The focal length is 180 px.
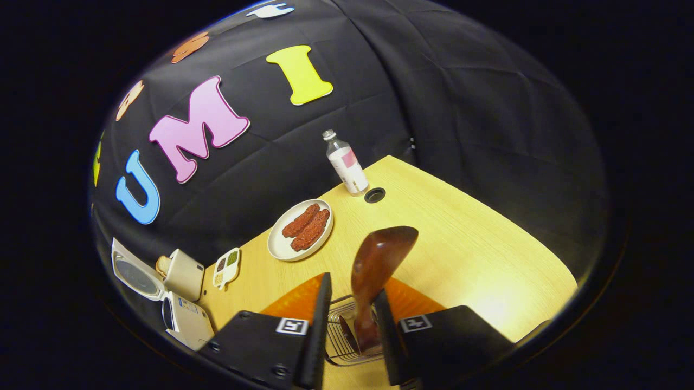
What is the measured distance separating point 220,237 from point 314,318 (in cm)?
72.2

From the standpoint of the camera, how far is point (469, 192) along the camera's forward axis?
651mm

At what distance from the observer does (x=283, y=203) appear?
2.075 feet

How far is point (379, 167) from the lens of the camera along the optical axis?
0.51 metres

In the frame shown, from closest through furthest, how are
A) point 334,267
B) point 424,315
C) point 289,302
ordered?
point 424,315 < point 289,302 < point 334,267

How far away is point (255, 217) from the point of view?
604 millimetres

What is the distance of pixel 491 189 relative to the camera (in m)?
0.54

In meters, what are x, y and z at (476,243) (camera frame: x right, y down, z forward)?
(0.201, 0.078, 0.208)

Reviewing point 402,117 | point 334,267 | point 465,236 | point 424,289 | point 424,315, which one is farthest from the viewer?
point 402,117

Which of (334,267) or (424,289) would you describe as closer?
(424,289)

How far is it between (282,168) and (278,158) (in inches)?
1.59

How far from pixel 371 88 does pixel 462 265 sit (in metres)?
0.73

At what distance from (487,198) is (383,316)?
2.551 feet

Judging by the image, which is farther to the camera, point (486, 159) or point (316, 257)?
point (486, 159)

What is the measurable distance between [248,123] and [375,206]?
0.50m

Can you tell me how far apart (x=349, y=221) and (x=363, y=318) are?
28.8 centimetres

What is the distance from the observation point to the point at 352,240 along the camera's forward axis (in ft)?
1.13

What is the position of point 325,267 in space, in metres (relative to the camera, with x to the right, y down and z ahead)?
(-0.043, 0.152, 0.315)

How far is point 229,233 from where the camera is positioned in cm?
58.0

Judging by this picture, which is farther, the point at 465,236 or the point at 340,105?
the point at 340,105

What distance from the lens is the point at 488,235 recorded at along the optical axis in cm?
20.4

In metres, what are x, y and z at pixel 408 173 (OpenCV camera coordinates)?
(0.157, -0.077, 0.427)

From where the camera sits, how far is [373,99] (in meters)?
0.60
